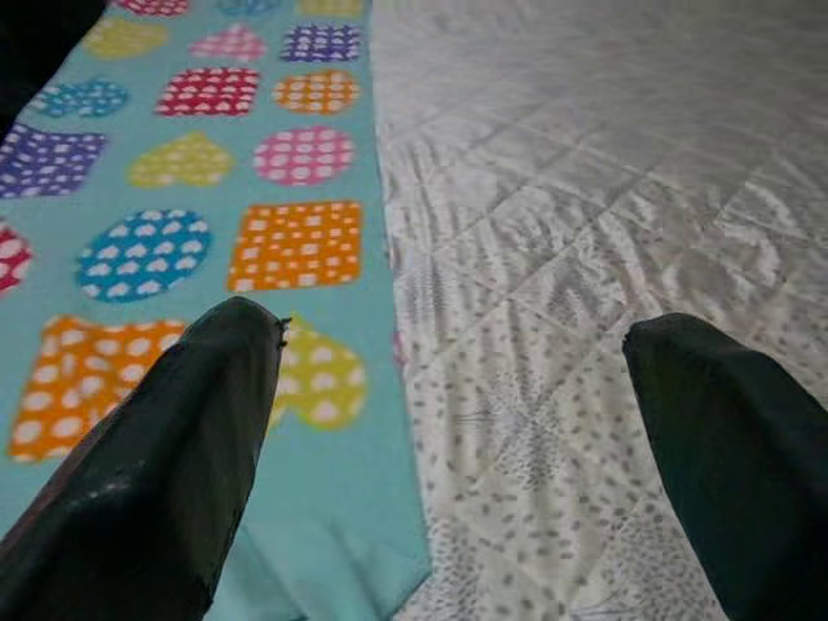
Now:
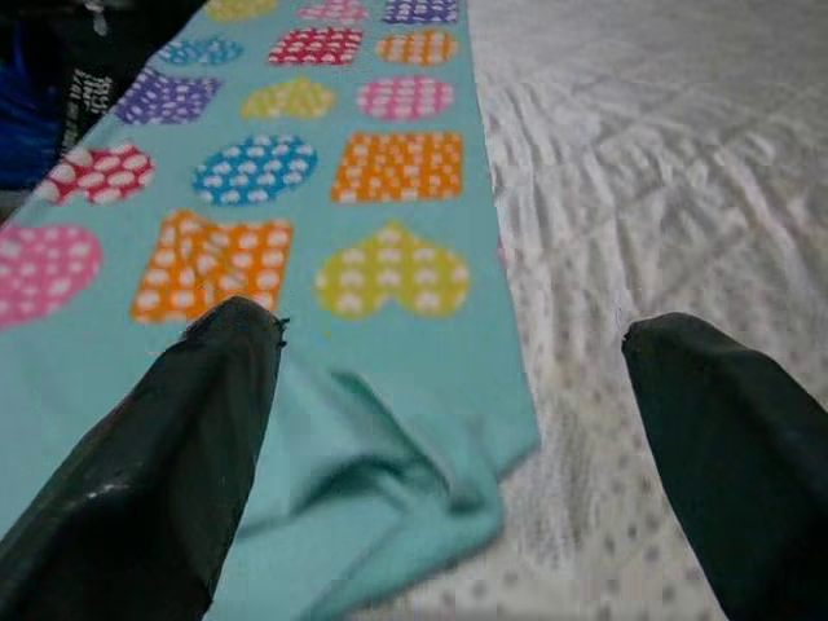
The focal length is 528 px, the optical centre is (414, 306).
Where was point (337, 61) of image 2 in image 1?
[232, 111]
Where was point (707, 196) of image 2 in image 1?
[592, 268]
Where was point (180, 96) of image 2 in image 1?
[59, 158]
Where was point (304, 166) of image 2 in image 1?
[198, 247]
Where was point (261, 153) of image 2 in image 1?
[152, 232]
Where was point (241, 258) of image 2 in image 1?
[130, 369]
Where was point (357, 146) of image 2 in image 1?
[254, 220]
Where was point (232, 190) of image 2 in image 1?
[119, 282]
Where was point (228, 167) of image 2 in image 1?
[115, 252]
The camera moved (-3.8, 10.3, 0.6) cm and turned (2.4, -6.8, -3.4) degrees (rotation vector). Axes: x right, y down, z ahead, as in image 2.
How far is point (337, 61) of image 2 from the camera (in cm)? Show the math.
Match in image 1: (232, 111)
Lens distortion: small
Corrected for the turn = (232, 111) rotated by (-2.4, 6.8, 3.4) degrees = (312, 133)
Parallax in y = 133 - 61 = 72 px
Pixels from centre = 133 - 306 = -173 px
Depth = (focal length * move down - pixels from centre * move ahead) / parallax = (528 * 10.3 - (-173) * 0.6) / 72 = (5438.4 - (-103.8)) / 72 = 5542.2 / 72 = 77.0 cm
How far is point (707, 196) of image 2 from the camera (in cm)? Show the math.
Match in image 1: (592, 268)
Lens distortion: small
Corrected for the turn = (592, 268) rotated by (-2.4, 6.8, 3.4) degrees = (666, 302)
Parallax in y = 302 - 196 = 106 px
Pixels from centre = 302 - 306 = -4 px
Depth = (focal length * move down - pixels from centre * move ahead) / parallax = (528 * 10.3 - (-4) * 0.6) / 106 = (5438.4 - (-2.4)) / 106 = 5440.8 / 106 = 51.3 cm
